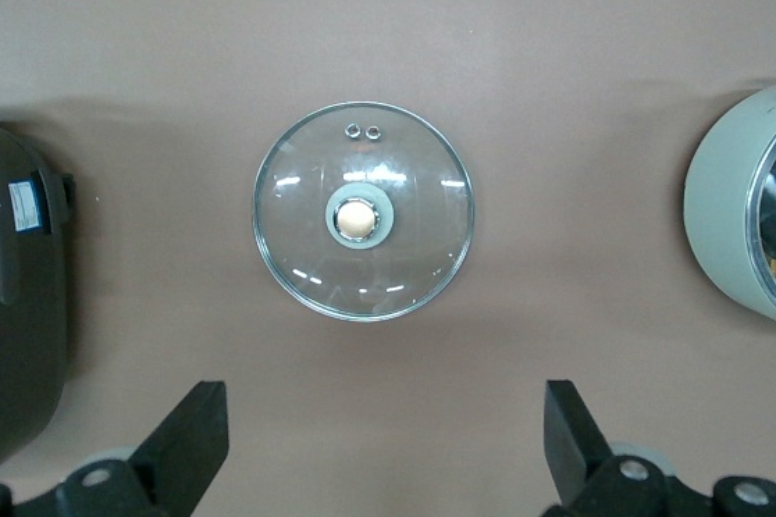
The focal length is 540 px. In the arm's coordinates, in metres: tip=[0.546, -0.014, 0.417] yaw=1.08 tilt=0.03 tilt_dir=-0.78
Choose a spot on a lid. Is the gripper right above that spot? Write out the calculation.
Lid: pixel (363, 193)
Spot straight below the gripper: (416, 200)
Offset right in the picture ≈ -0.053 m
Offset up in the picture ≈ 0.012 m
Picture right, in the arm's axes = (cos(yaw), sin(yaw)) = (cos(1.08), sin(1.08)) = (0.471, 0.882)
Picture up, in the arm's axes = (-sin(yaw), cos(yaw)) = (-0.882, 0.471)
Move = offset right · picture right + offset up · picture up = -0.053 · (0.471, 0.882) + 0.012 · (-0.882, 0.471) = (-0.036, -0.041) m
Goal = tip + move = (0.546, -0.014) + (-0.036, -0.041) = (0.510, -0.055) m
Distance to move = √((-0.036)² + (-0.041)²) = 0.055 m
Lined up (within 0.02 m)? 0.055 ≥ 0.02, so no
